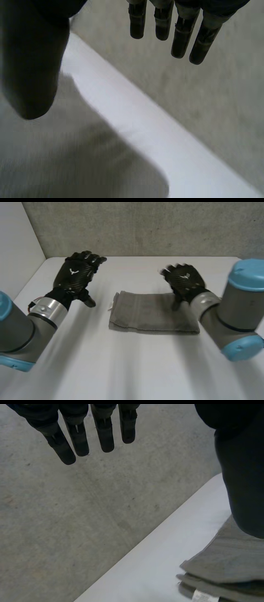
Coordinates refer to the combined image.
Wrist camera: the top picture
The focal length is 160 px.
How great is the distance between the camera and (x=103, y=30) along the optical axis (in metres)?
0.781

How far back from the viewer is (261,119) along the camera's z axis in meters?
0.508

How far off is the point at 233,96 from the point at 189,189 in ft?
1.158

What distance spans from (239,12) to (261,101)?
29.4 centimetres

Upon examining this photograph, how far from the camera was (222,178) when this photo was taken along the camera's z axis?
18.70 inches

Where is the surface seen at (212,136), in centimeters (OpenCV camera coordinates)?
(29.4, 13.9, 57.9)

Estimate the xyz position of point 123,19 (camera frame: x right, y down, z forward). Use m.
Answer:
(-0.033, -0.349, 0.724)

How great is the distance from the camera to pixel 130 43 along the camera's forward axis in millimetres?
714

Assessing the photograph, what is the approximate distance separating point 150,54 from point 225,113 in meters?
0.357

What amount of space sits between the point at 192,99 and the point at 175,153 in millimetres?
241

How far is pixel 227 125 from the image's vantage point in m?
0.553

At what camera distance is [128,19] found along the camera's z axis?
71.1 centimetres

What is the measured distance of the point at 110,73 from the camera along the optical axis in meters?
0.673

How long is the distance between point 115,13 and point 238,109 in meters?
0.638

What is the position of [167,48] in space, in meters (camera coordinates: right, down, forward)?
(0.144, -0.192, 0.637)

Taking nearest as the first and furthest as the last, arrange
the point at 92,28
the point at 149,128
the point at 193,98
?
1. the point at 149,128
2. the point at 193,98
3. the point at 92,28

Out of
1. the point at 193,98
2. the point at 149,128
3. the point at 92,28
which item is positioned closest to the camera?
the point at 149,128

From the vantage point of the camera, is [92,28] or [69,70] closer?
[69,70]

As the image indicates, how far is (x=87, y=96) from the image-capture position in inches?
17.96

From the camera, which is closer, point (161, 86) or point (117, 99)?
point (117, 99)

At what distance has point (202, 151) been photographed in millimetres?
553

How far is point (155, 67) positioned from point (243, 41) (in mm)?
303
